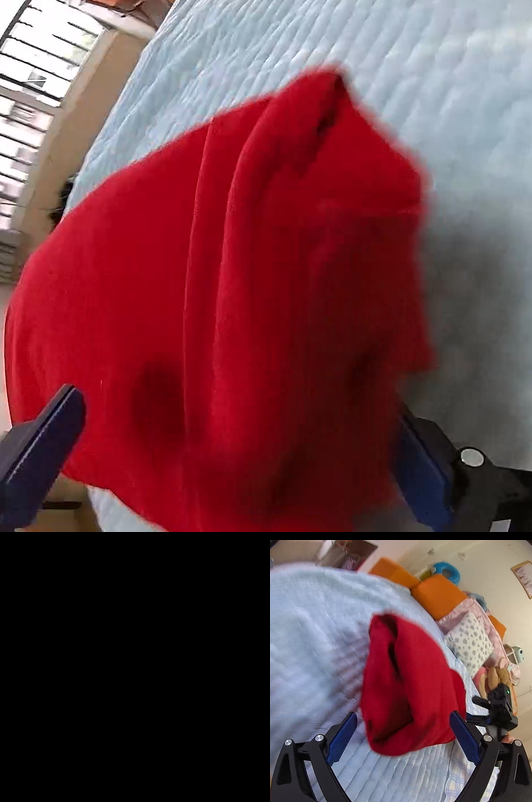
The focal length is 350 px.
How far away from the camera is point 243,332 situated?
0.311ft

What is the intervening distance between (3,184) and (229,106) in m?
2.30

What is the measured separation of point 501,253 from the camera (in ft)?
0.38

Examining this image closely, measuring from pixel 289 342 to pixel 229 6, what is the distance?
419 millimetres

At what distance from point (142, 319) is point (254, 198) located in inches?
2.82

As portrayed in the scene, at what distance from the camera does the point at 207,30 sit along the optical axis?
350 millimetres

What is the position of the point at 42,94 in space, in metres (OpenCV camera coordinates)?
(-1.412, -1.163, 1.729)

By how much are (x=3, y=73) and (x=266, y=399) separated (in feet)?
8.25

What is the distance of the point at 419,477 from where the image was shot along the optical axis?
0.257 ft

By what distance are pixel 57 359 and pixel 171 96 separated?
12.63 inches

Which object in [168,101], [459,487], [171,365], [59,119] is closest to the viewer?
[459,487]

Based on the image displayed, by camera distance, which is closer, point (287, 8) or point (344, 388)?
point (344, 388)

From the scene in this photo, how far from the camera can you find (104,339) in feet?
0.46

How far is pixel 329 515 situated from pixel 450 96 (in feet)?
0.63

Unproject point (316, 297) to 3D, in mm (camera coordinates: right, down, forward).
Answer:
(14, 9, 93)

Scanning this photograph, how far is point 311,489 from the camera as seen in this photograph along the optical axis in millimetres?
96

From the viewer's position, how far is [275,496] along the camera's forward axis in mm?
96

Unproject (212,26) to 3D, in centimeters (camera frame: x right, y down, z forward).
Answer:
(-5.6, -29.0, 34.5)

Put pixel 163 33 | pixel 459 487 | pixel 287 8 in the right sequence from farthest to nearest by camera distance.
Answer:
pixel 163 33 > pixel 287 8 > pixel 459 487

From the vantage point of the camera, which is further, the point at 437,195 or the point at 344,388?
the point at 437,195

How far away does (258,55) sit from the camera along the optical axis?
26.7cm

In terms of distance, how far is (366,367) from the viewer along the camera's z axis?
0.10 metres

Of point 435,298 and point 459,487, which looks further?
point 435,298
